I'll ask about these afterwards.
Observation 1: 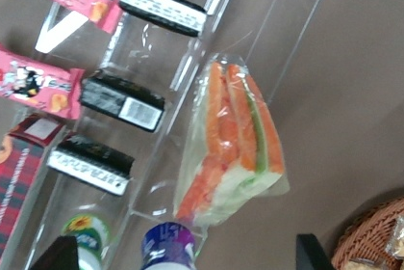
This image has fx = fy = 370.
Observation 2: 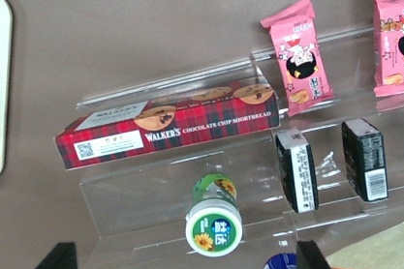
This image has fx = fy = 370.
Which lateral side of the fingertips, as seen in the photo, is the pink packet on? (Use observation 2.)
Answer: right
